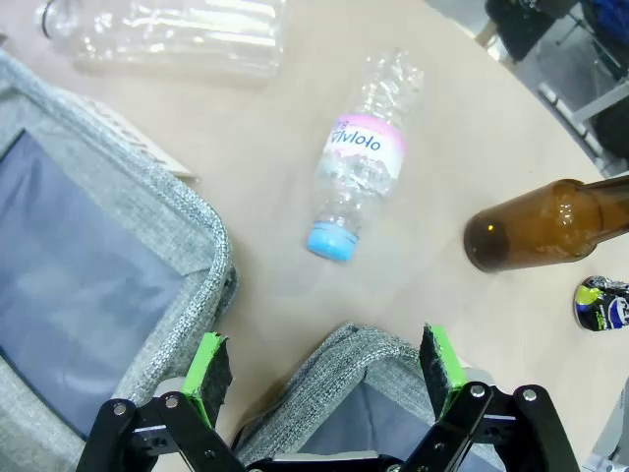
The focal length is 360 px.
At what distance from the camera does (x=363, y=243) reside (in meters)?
0.27

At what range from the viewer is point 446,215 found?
11.28 inches

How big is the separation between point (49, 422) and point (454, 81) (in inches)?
18.50

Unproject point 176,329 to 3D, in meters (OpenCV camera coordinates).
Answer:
(-0.064, 0.039, 0.152)

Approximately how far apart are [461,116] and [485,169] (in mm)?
55

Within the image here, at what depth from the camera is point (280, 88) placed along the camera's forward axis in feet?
0.92

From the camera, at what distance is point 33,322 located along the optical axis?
219 mm

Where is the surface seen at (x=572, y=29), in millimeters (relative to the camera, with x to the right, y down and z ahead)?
(1503, -1250, 1411)

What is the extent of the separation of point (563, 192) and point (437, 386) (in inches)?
5.91

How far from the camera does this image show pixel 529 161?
0.31 meters

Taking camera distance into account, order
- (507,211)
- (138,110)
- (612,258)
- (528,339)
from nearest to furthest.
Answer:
(507,211), (138,110), (528,339), (612,258)

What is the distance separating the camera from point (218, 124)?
267 mm

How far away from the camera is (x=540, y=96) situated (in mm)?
1382

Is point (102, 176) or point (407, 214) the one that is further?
point (407, 214)

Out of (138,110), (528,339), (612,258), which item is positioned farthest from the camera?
(612,258)

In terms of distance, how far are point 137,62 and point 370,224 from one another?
25.1 centimetres

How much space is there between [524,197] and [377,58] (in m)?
0.18

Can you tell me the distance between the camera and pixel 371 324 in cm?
26.6

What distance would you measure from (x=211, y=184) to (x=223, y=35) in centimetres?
14.4

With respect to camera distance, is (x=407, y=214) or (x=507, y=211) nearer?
(x=507, y=211)

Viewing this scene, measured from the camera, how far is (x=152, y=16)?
0.27 meters

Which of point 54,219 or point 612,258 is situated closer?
point 54,219

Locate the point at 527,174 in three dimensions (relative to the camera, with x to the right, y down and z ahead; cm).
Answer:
(21.1, -6.9, 30.7)
